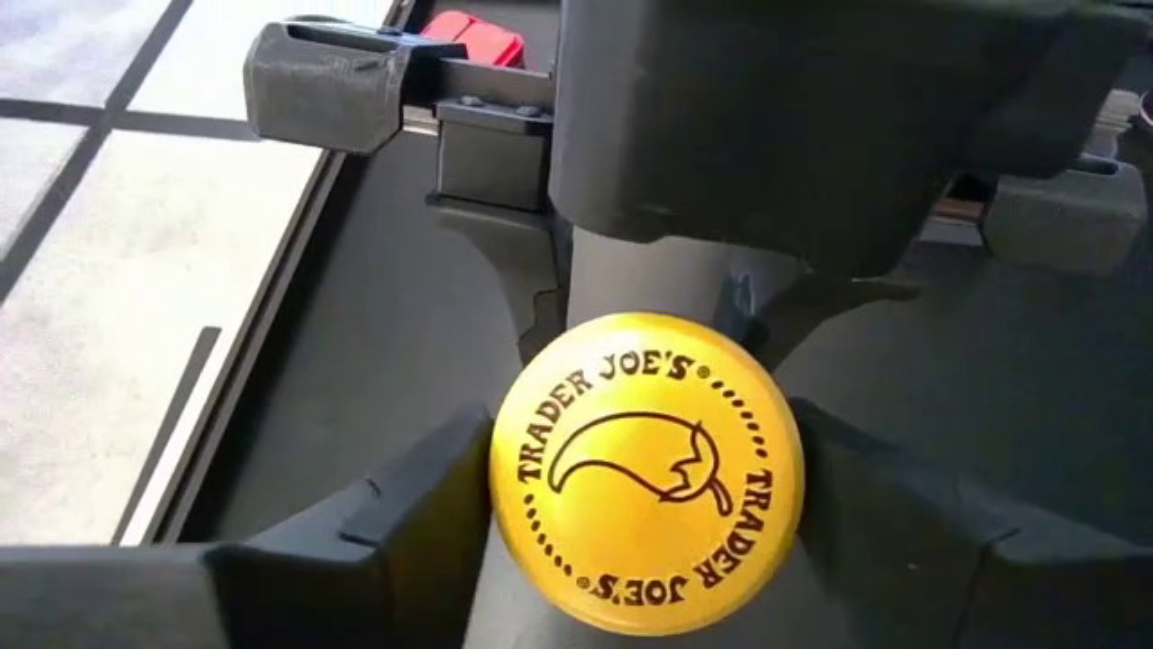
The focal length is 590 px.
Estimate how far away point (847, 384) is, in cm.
34.0
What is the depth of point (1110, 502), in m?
0.304
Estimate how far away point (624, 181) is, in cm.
7.0
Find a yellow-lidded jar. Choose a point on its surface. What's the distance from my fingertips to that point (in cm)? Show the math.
Where the fingertips would meet: at (635, 434), depth ≈ 11.0 cm
Yellow-lidded jar: at (649, 460), depth ≈ 8.5 cm
Ahead = object depth − fingertip depth = 8.5 − 11.0 = -2.5 cm
Right of the fingertips ≈ 0.0 cm
Down from the fingertips ≈ -0.1 cm
Total distance = √(ahead² + right² + down²) = √((-2.5)² + 0.0² + (-0.1)²) = 2.5 cm
